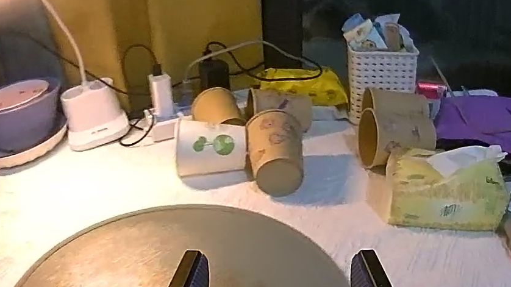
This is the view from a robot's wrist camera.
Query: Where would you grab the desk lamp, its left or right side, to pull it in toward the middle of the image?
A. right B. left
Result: A
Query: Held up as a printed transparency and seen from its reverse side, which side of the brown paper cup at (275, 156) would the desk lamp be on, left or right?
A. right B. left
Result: A
